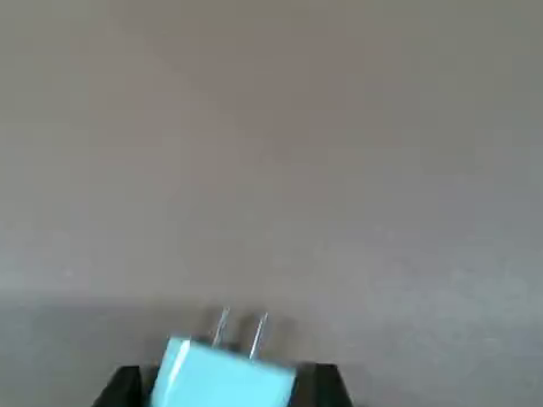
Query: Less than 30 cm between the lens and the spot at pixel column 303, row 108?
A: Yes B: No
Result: A: Yes
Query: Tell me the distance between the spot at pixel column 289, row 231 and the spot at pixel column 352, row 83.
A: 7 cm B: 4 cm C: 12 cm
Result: A: 7 cm
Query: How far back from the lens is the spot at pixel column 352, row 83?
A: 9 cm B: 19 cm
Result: B: 19 cm
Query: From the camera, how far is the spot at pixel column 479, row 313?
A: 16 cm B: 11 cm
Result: A: 16 cm
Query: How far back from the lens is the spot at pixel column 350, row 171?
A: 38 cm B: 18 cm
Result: B: 18 cm
